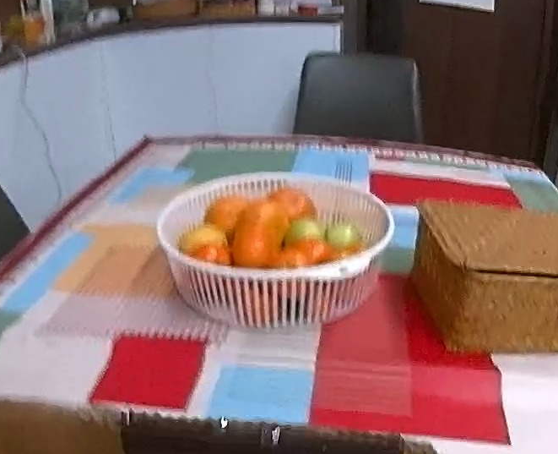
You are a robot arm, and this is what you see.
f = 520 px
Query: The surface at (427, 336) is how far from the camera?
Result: 0.49 m.
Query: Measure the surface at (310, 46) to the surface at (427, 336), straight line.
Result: 1.53 m.
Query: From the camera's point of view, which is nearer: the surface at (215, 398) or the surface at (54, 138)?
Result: The surface at (215, 398).
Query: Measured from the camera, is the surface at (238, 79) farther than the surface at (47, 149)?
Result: Yes.
